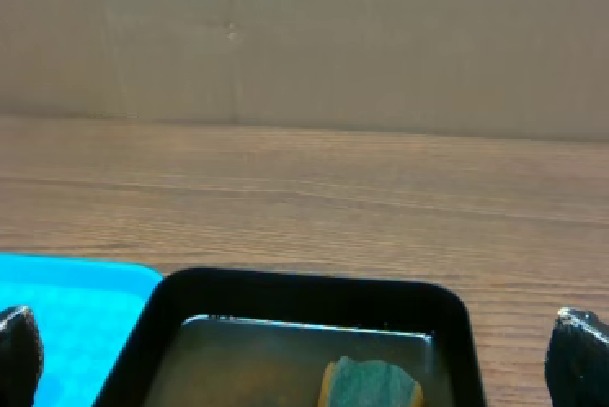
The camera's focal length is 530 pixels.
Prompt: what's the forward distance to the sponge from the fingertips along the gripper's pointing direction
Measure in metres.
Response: ~0.108m

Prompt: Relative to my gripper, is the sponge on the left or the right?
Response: Right

